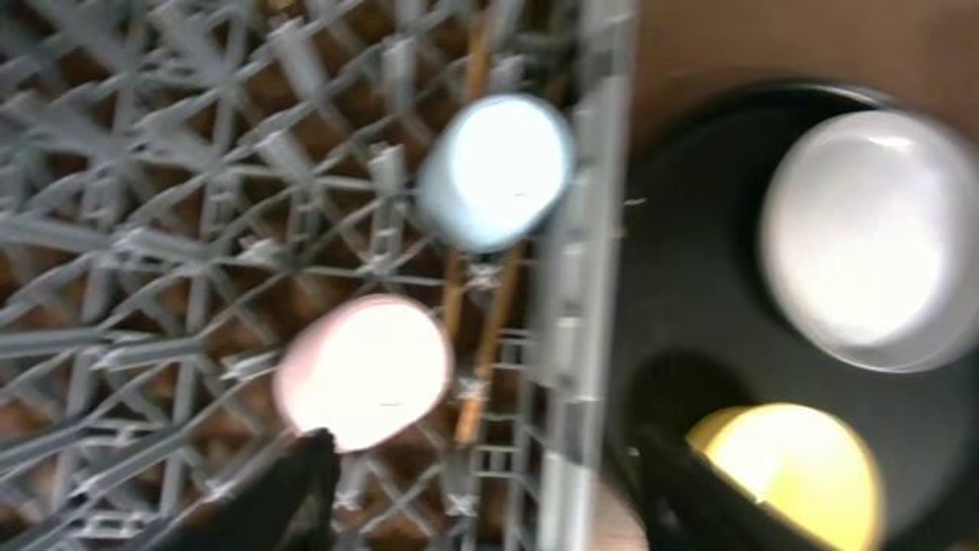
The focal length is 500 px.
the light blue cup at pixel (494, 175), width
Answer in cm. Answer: It's about 6.0 centimeters across.
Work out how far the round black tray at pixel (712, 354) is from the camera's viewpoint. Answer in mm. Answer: It's roughly 350 millimeters from the lens.
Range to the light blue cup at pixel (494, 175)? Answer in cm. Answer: Somewhere near 22.5 centimeters.
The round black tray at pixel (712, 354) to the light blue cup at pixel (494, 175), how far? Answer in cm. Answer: Close to 22.3 centimeters.
